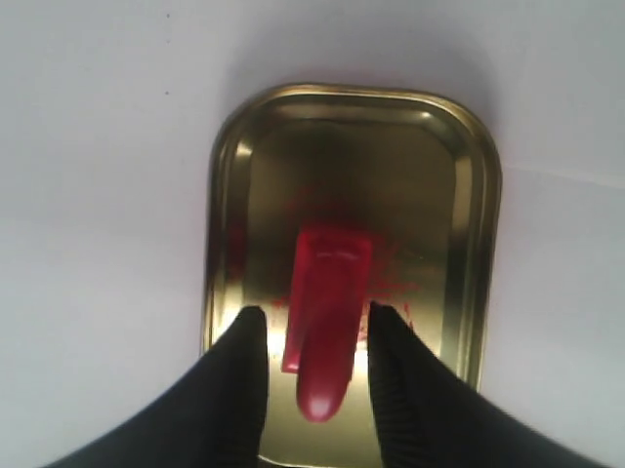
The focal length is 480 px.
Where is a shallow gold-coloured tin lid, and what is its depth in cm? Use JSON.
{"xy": [482, 194], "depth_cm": 15.2}
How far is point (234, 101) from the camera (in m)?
0.156
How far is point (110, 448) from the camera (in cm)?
6.4
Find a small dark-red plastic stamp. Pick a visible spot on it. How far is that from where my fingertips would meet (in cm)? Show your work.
Where the fingertips would meet: at (317, 340), depth ≈ 12.0 cm
Small dark-red plastic stamp: at (328, 292), depth ≈ 12.7 cm
Ahead = object depth − fingertip depth = 12.7 − 12.0 = 0.7 cm
Right of the fingertips ≈ 0.3 cm
Down from the fingertips ≈ -1.1 cm
Straight-line distance = √(ahead² + right² + down²) = √(0.7² + 0.3² + (-1.1)²) = 1.3 cm
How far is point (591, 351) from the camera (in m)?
0.160
